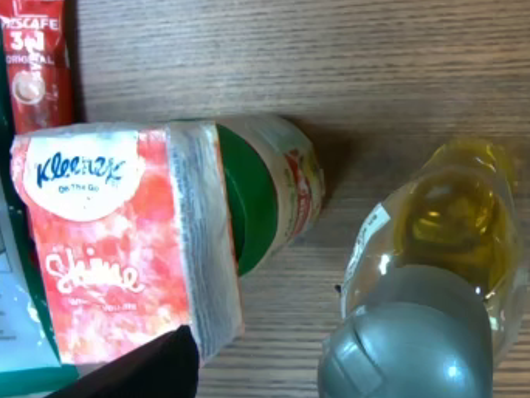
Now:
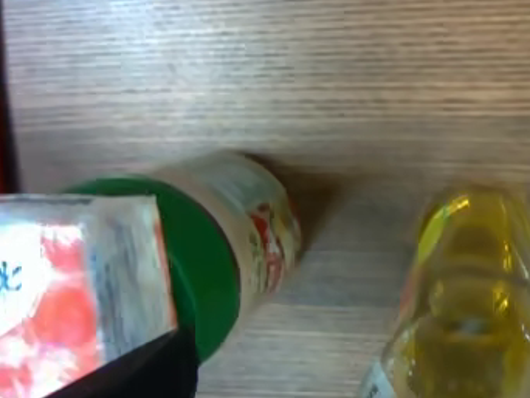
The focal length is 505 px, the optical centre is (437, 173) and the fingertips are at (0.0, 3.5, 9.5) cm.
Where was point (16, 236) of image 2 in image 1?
[120, 138]
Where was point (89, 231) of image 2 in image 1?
[171, 135]
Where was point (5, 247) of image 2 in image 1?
[112, 147]
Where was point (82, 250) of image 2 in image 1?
[167, 148]
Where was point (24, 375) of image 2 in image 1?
[125, 244]
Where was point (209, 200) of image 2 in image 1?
[253, 139]
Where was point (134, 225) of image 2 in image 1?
[200, 138]
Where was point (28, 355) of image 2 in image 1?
[128, 227]
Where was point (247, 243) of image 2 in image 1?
[282, 176]
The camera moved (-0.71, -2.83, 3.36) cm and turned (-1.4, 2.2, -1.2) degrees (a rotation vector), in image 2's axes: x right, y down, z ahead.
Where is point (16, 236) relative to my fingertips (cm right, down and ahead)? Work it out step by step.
Match in image 1: (120, 138)
Lens distortion: small
Without the rotation = (120, 138) rotated by (1.4, -2.2, 1.2) degrees = (93, 117)
Shift in y = 117 - 236 = -119 px
Pixels from centre = 117 - 173 = -56 px
Depth = (focal length * move down - pixels from centre * move ahead) / shift = (505 * (-2.83) - (-56) * 3.36) / (-119) = (-1429.15 - (-188.16)) / (-119) = -1240.99 / (-119) = 10.4 cm
Right of the camera = (x - centre x) * depth / focal length = (16 - 437) * 10.4 / 505 = -8.7 cm
Down from the camera = (y - centre y) * depth / focal length = (236 - 173) * 10.4 / 505 = 1.3 cm
Offset = (right, down, depth) - fingertips = (-8.7, 1.3, 10.4) - (0.0, 3.5, 9.5) = (-8.7, -2.2, 0.9) cm
Would closing now pinch that exact spot? no
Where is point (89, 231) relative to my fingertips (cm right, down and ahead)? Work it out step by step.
Match in image 1: (171, 135)
Lens distortion: small
Without the rotation = (171, 135) rotated by (1.4, -2.2, 1.2) degrees = (146, 116)
Shift in y = 116 - 231 = -115 px
Pixels from centre = 116 - 173 = -57 px
Depth = (focal length * move down - pixels from centre * move ahead) / shift = (505 * (-2.83) - (-57) * 3.36) / (-115) = (-1429.15 - (-191.52)) / (-115) = -1237.63 / (-115) = 10.8 cm
Right of the camera ≈ -7.6 cm
Down from the camera ≈ 1.2 cm
Offset = (right, down, depth) - fingertips = (-7.6, 1.2, 10.8) - (0.0, 3.5, 9.5) = (-7.6, -2.3, 1.3) cm
Would closing now pinch that exact spot? no
